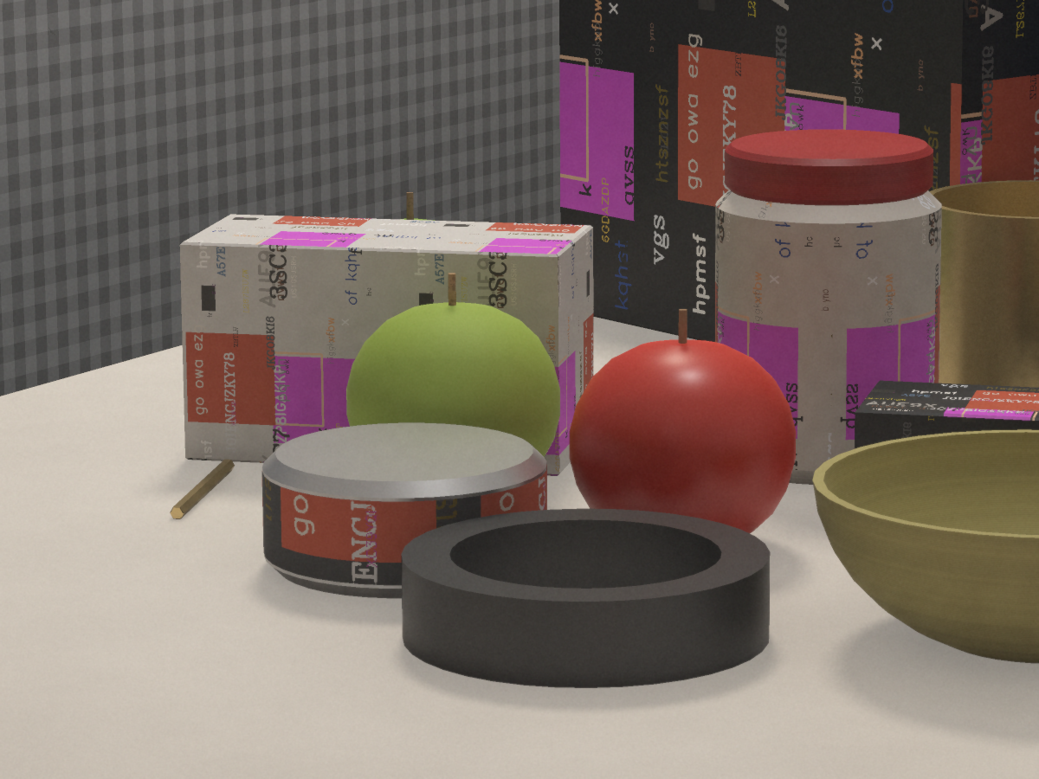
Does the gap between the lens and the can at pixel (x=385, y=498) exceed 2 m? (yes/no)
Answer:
no
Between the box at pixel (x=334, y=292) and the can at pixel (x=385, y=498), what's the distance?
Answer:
approximately 0.17 m
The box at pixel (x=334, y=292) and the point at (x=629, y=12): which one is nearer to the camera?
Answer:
the box at pixel (x=334, y=292)
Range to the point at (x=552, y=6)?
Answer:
approximately 2.06 m
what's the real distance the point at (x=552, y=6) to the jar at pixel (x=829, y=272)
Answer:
approximately 0.81 m
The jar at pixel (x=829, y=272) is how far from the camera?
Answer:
approximately 1.27 m
